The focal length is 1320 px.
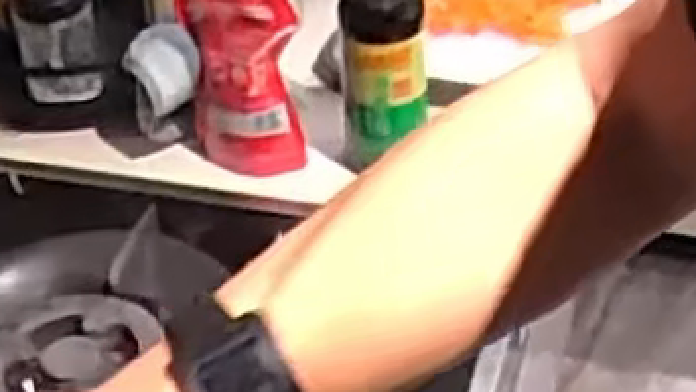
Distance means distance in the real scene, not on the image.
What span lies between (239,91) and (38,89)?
0.658ft

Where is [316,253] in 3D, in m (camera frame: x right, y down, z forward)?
(-0.011, 0.020, 0.459)

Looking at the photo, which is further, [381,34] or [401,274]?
[381,34]

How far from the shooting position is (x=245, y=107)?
1055 millimetres

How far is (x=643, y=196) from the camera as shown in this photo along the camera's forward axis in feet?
1.443

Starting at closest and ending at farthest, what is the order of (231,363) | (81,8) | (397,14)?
(231,363) < (397,14) < (81,8)

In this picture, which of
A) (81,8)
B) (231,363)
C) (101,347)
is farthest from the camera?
(81,8)

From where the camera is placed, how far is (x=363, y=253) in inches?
17.91

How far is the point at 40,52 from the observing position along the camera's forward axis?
1108 millimetres

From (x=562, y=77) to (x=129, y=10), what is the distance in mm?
926

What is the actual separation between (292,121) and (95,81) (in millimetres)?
190

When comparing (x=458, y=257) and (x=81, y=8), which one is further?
(x=81, y=8)

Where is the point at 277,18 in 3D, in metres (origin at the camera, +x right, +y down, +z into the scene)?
(-0.054, -0.135, 1.008)

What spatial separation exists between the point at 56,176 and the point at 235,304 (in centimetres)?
71.1

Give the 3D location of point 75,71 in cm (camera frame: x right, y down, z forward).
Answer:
(-23.2, -10.6, 112.0)

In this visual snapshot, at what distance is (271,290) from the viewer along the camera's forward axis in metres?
0.460

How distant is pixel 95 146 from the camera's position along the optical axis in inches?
44.96

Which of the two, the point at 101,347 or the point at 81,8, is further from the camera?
the point at 81,8

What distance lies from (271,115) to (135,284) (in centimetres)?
20.0

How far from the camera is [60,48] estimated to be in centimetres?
110.4

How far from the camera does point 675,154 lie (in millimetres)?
433

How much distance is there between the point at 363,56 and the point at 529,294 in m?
0.560

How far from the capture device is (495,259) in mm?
450
